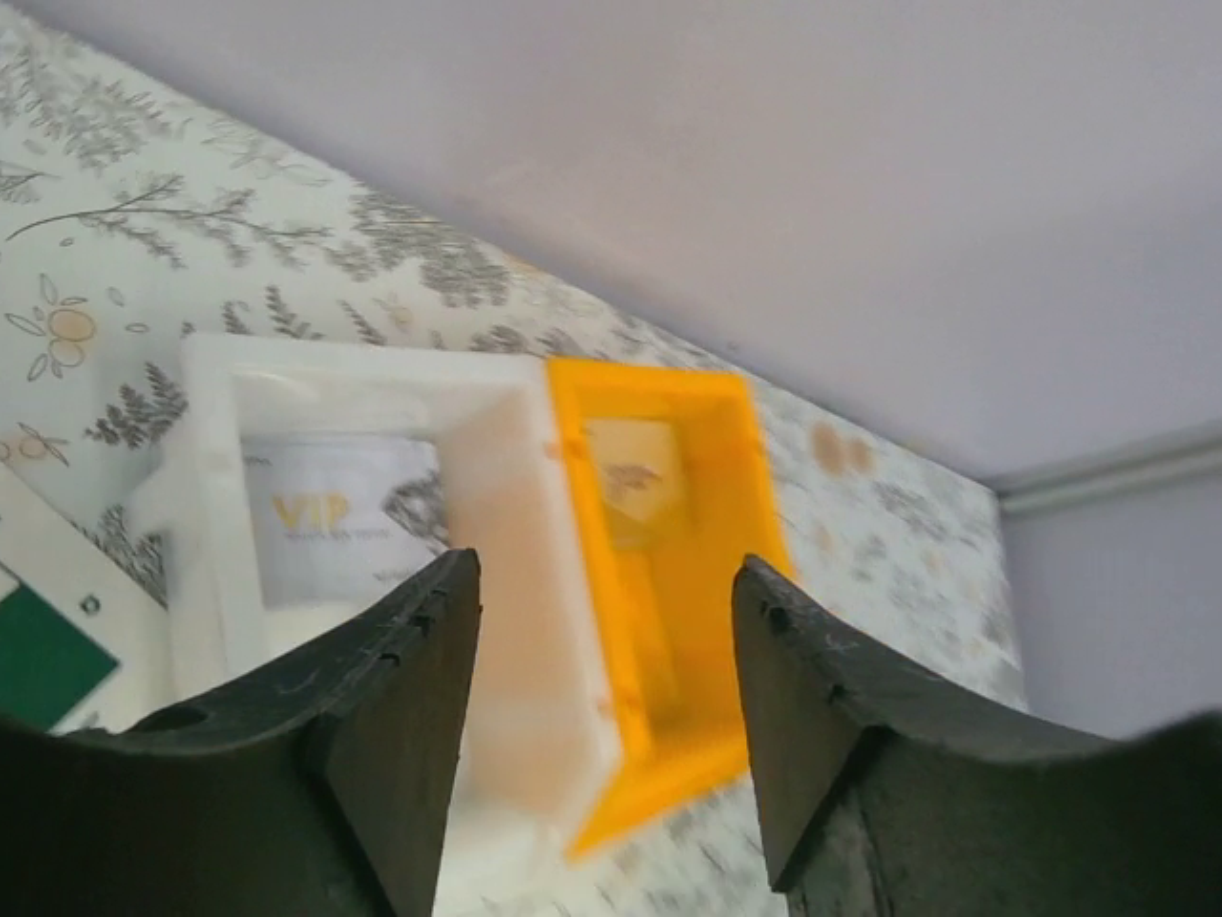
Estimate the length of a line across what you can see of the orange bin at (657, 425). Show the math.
True span ≈ 17.5 cm
Edge pixels: (664, 370), (683, 801)
Span in pixels = √((683 − 664)² + (801 − 370)²) = 431 px
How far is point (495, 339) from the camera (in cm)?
38.2
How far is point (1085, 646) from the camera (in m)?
0.66
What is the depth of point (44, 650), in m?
0.24
